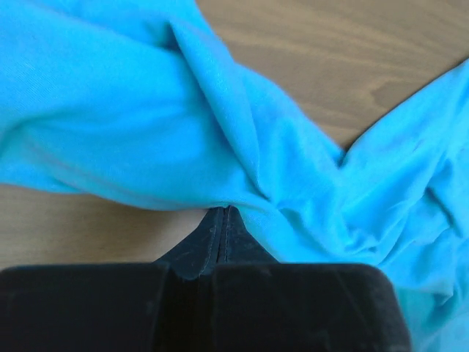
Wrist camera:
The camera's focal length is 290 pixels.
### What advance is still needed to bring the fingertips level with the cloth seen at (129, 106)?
about 40 mm

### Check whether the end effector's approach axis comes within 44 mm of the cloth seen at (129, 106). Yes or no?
no

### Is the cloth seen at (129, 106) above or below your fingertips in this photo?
above

